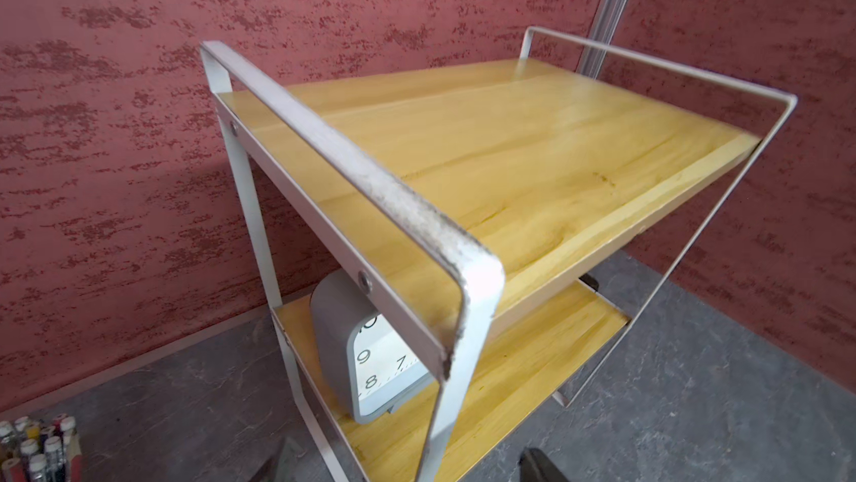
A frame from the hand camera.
Question: Should the robot shift its gripper right or left to close the space between the gripper and the grey casing?
A: left B: right
Answer: A: left

Question: Along the camera's axes, how far is it from the grey casing @ (343, 308) to the grey clock @ (374, 372) in each of left/right, up/down and forward/back?
A: right: 0.5 inches, up: 1.8 inches and forward: 1.6 inches B: right: 0.5 inches, down: 1.8 inches and forward: 1.6 inches
Answer: B: right: 0.5 inches, down: 1.8 inches and forward: 1.6 inches

